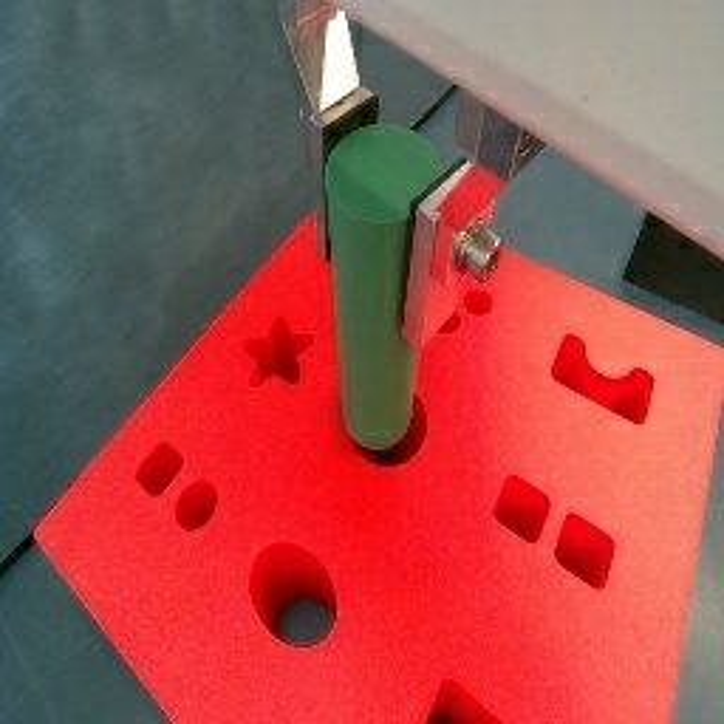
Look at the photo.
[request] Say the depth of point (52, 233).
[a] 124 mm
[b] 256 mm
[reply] b
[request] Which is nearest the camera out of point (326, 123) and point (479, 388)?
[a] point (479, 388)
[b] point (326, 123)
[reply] b
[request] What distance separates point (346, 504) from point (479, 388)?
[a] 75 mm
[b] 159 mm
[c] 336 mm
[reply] a
